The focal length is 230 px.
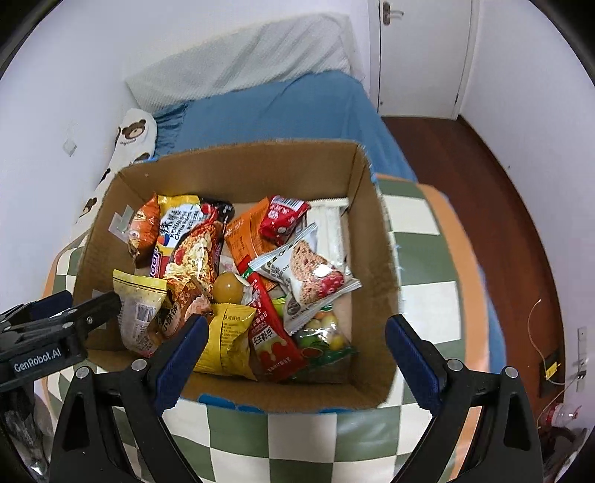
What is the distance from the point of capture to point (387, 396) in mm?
130

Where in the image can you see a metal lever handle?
(386, 13)

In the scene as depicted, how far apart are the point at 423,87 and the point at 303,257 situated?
1.991 m

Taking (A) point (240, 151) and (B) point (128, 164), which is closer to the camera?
(A) point (240, 151)

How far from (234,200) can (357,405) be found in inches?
11.40

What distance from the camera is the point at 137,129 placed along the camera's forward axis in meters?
0.992

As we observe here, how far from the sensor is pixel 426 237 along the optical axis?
284 mm

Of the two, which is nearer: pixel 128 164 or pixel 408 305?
pixel 408 305

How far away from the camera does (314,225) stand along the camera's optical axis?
23.7 cm

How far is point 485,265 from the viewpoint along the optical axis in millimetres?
994

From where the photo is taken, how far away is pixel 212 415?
0.220 metres

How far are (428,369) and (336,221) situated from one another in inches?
8.58

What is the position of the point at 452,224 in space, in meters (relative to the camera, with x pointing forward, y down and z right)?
(0.296, -0.043, 0.241)

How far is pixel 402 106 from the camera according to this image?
1486 mm

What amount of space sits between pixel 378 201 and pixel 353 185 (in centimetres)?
7.8

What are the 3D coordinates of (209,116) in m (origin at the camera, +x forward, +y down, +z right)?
(1.093, -0.788, -0.508)

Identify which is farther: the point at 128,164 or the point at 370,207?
the point at 128,164

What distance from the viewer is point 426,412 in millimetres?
197
